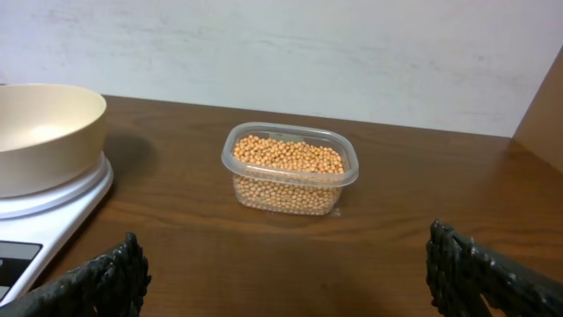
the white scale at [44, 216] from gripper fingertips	292 millimetres.
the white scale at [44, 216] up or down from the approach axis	Down.
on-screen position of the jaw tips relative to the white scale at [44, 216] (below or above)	Below.
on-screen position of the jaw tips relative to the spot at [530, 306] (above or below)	Above.
